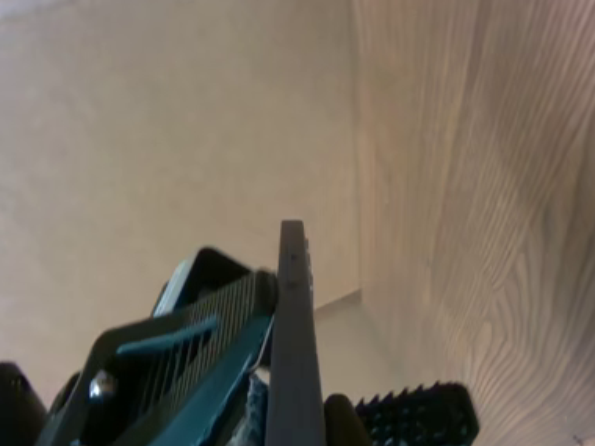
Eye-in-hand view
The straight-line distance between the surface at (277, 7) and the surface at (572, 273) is 30.9 centimetres.
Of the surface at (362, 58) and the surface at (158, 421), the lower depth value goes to the surface at (158, 421).
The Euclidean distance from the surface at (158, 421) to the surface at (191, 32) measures 37.4 centimetres.
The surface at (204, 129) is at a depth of 50.3 centimetres.
